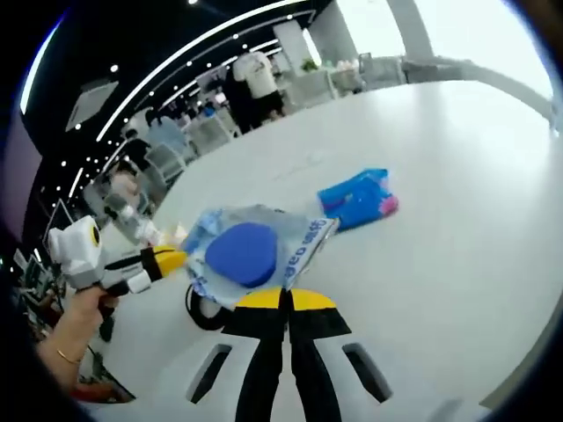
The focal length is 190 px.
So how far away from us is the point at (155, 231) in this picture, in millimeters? 355 mm from the camera.
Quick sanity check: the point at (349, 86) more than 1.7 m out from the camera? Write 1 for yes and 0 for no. 1
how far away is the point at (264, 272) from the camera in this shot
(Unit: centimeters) The camera is 15.7 cm from the point at (264, 272).
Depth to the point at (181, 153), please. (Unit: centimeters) It's roughly 218.6 cm from the lens.
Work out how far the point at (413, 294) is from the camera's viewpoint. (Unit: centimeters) Around 16.4 cm.
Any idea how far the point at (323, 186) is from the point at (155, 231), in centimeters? My estimate is 39.1 cm.
